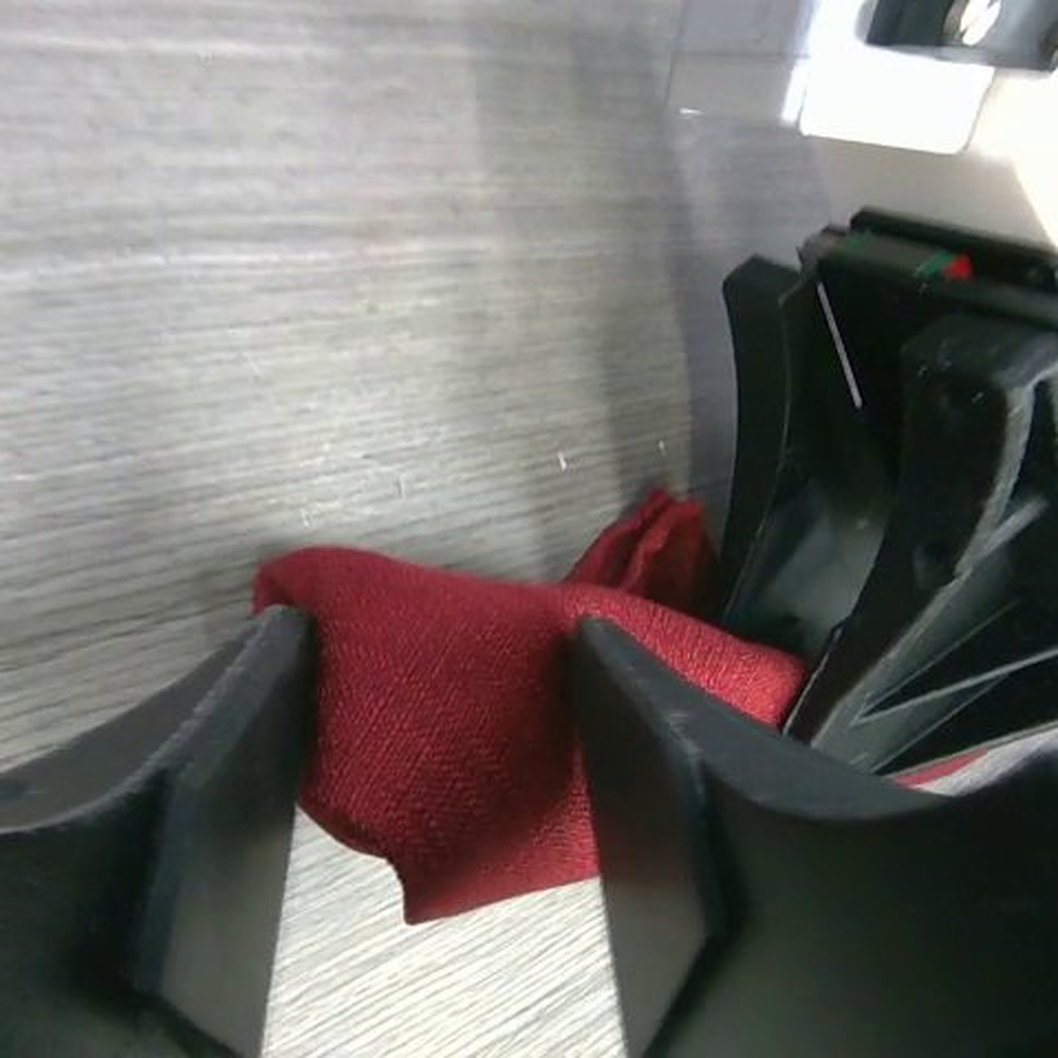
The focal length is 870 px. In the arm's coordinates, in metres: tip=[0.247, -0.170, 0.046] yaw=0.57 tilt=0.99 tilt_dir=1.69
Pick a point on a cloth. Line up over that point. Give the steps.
Cloth: pixel (446, 770)
Where the gripper would land: (441, 639)
Gap right in the picture ≈ -0.008 m
Gap up in the picture ≈ -0.018 m
Picture right, in the arm's axes = (cos(yaw), sin(yaw)) = (cos(0.57), sin(0.57)) = (0.842, 0.540)
Picture up, in the arm's axes = (-sin(yaw), cos(yaw)) = (-0.540, 0.842)
Move = gap right × picture right + gap up × picture up = -0.008 × (0.842, 0.540) + (-0.018) × (-0.540, 0.842) = (0.003, -0.019) m
Goal = tip + move = (0.247, -0.170) + (0.003, -0.019) = (0.250, -0.189) m
Distance to move = √(0.003² + (-0.019)²) = 0.019 m
Lined up to begin with (within 0.02 m)? 0.019 < 0.02, so yes
